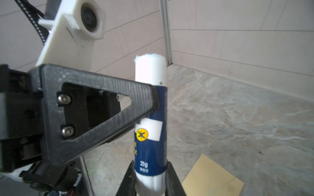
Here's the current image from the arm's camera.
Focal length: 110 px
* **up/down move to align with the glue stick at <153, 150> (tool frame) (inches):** up by 1.1
